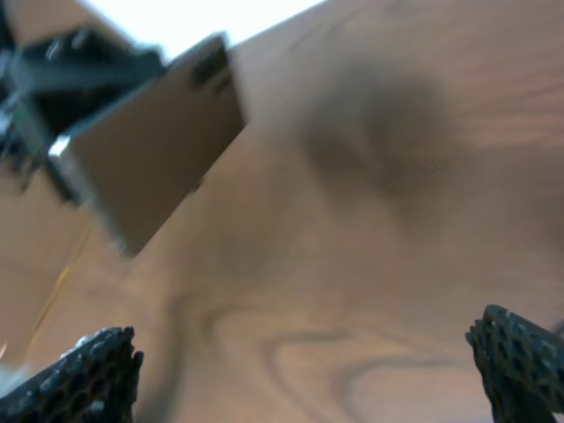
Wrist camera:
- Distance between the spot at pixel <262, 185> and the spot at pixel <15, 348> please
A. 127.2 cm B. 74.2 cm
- B.
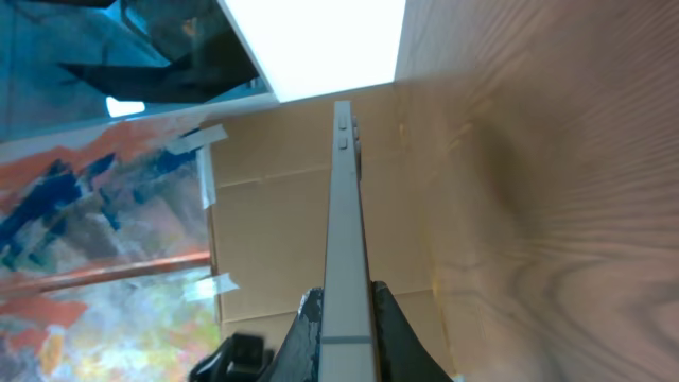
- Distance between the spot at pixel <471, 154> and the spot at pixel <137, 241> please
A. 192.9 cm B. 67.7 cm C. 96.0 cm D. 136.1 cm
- C.
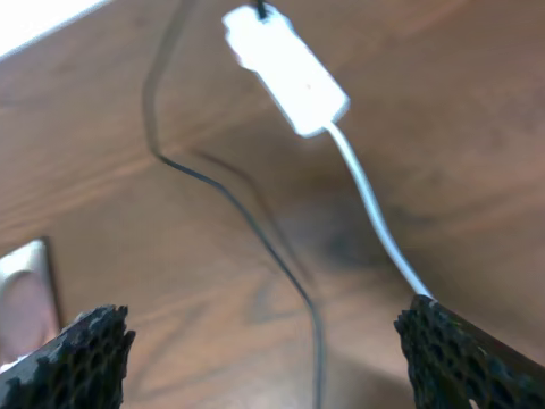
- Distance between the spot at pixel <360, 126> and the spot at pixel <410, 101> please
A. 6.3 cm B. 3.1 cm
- A.
